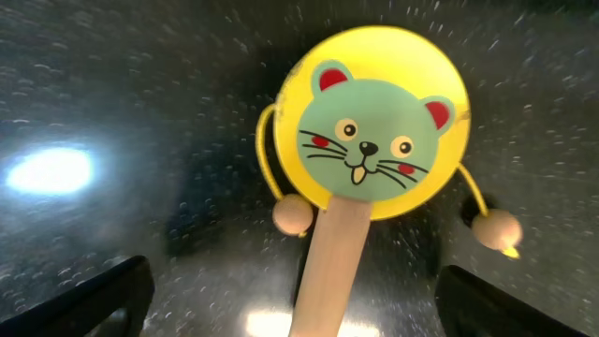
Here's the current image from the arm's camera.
> What lateral offset do the fingertips have to make up to be aligned with the round yellow wooden rattle drum at (369, 130) (mm)?
right: 19 mm
> Robot, how far forward along the tool axis is the round yellow wooden rattle drum at (369, 130) from your fingertips (mm)?
5 mm
> The round yellow wooden rattle drum at (369, 130): how far above or below the gripper axis, as the wrist camera sees it?
(a) down: 45 mm (b) up: 45 mm
(b) up: 45 mm
